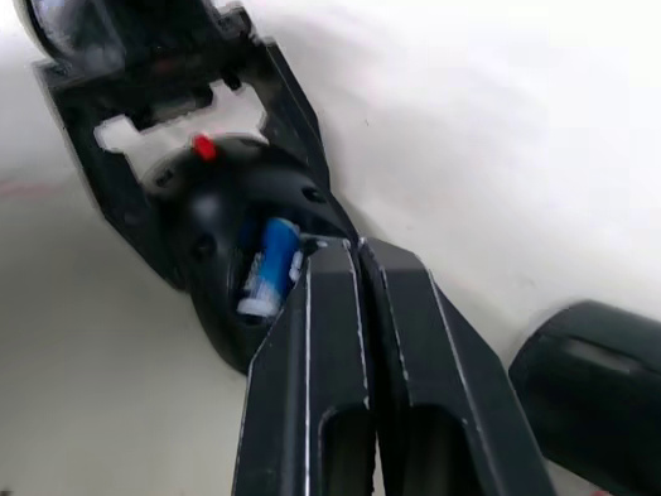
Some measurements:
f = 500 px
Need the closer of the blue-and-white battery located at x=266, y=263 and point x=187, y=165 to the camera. blue-and-white battery located at x=266, y=263
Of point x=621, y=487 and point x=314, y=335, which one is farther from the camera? point x=621, y=487
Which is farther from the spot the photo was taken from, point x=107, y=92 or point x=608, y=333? point x=107, y=92
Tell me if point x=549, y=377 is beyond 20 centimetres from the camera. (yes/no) No
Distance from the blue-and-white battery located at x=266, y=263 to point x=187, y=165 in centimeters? 5.7
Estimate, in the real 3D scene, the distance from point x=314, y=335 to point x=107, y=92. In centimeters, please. 14.9
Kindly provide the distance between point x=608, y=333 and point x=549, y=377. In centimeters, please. 2.2
